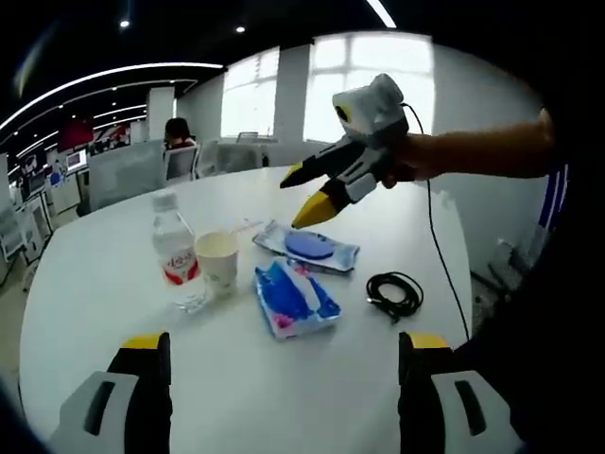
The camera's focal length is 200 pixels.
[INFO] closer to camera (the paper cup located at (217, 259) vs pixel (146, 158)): the paper cup located at (217, 259)
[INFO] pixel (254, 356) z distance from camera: 224mm
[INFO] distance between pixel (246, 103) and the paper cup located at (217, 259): 3979mm
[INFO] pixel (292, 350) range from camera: 235mm
